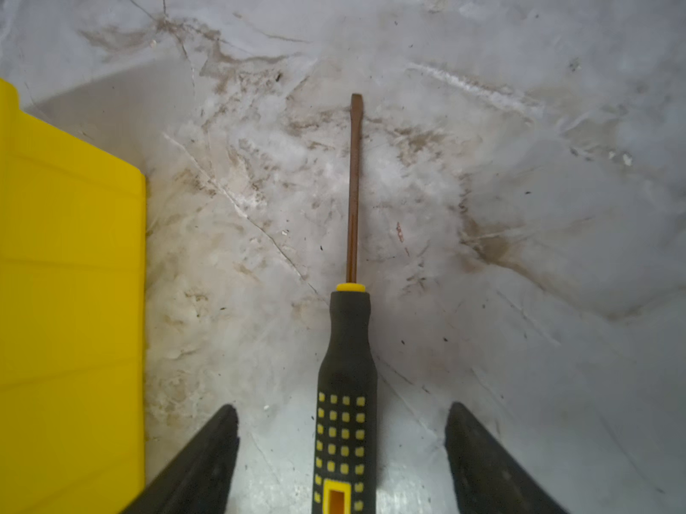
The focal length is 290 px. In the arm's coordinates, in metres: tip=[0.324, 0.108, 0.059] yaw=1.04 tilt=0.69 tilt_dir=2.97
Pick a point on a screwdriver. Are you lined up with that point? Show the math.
Screwdriver: pixel (346, 356)
Going straight down, the gripper lands at: (355, 398)
Gap right in the image ≈ -0.004 m
Gap up in the image ≈ 0.014 m
Image right, in the arm's axes = (cos(yaw), sin(yaw)) = (cos(1.04), sin(1.04)) = (0.506, 0.862)
Image up, in the arm's axes = (-sin(yaw), cos(yaw)) = (-0.862, 0.506)
Move = gap right * image right + gap up * image up = -0.004 * (0.506, 0.862) + 0.014 * (-0.862, 0.506) = (-0.014, 0.004) m
Target = tip + move = (0.324, 0.108) + (-0.014, 0.004) = (0.310, 0.112) m
Length of the move = sqrt((-0.014)^2 + 0.004^2) = 0.015 m
Lined up (within 0.02 m)? 0.015 < 0.02, so yes
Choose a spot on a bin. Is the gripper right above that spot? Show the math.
Bin: pixel (40, 289)
Going straight down, the gripper lands at: (355, 398)
Gap right in the image ≈ -0.128 m
Gap up in the image ≈ 0.041 m
Image right, in the arm's axes = (cos(yaw), sin(yaw)) = (cos(1.04), sin(1.04)) = (0.506, 0.862)
Image up, in the arm's axes = (-sin(yaw), cos(yaw)) = (-0.862, 0.506)
Move = gap right * image right + gap up * image up = -0.128 * (0.506, 0.862) + 0.041 * (-0.862, 0.506) = (-0.100, -0.090) m
Target = tip + move = (0.324, 0.108) + (-0.100, -0.090) = (0.224, 0.018) m
Length of the move = sqrt((-0.100)^2 + (-0.090)^2) = 0.135 m
Lined up (within 0.02 m)? 0.135 >= 0.02, so no
